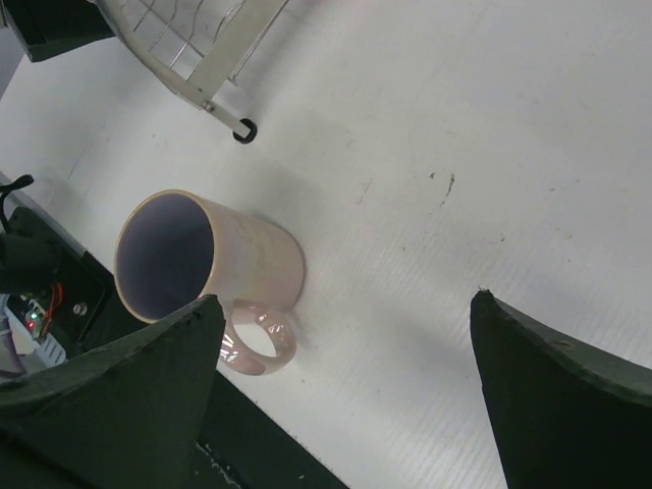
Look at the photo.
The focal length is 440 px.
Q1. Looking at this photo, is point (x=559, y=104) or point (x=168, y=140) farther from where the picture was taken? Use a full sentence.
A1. Of the two, point (x=559, y=104) and point (x=168, y=140), the farther is point (x=168, y=140).

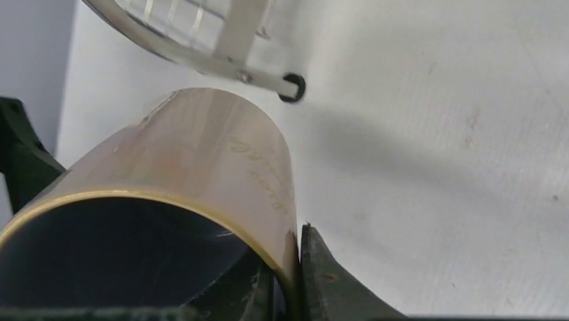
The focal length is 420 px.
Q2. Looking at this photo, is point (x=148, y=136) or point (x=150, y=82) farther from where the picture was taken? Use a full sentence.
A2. Of the two, point (x=148, y=136) and point (x=150, y=82), the farther is point (x=150, y=82).

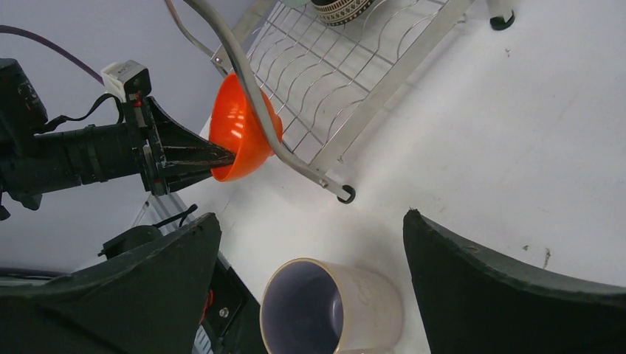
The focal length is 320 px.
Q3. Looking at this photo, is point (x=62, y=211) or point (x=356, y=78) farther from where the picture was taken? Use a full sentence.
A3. Of the two, point (x=62, y=211) and point (x=356, y=78), the farther is point (x=62, y=211).

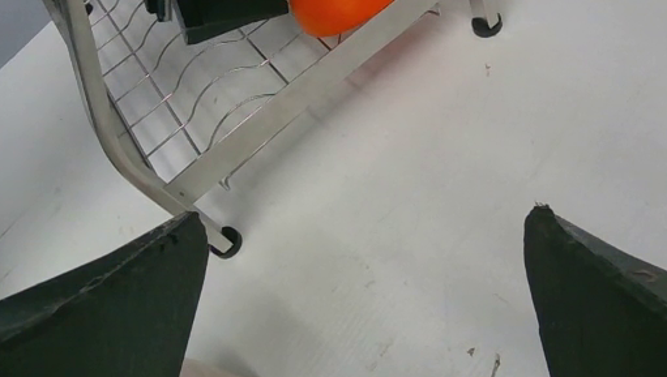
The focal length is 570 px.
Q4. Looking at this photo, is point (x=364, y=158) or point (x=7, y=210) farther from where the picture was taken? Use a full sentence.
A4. Of the two, point (x=364, y=158) and point (x=7, y=210), the farther is point (x=7, y=210).

